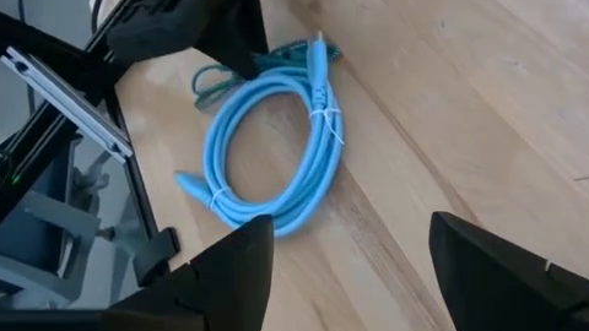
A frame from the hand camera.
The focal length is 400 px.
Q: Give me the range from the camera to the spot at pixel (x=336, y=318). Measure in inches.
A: 10.0 in
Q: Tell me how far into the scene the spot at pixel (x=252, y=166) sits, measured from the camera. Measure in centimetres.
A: 32.6 cm
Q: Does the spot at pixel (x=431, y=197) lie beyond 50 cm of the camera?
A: nope
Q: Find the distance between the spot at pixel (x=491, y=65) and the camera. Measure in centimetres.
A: 23.4 cm
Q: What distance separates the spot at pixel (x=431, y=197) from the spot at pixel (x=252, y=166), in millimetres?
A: 148 mm
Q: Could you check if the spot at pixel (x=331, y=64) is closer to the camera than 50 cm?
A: yep
